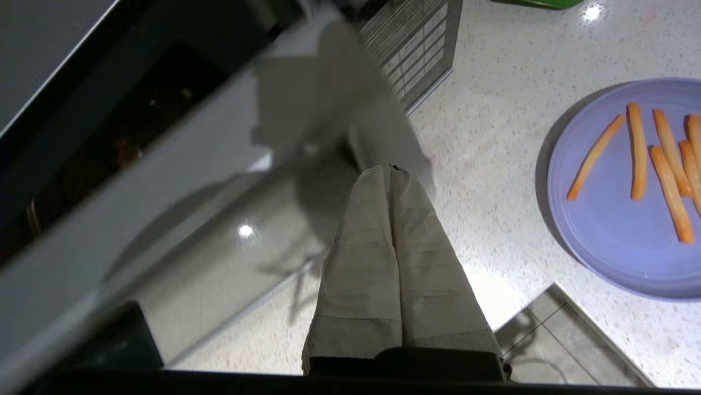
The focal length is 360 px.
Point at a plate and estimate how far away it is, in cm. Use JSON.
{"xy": [616, 229], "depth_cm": 33.4}
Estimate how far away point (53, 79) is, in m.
0.119
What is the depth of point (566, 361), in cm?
34.1
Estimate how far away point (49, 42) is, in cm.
12.1
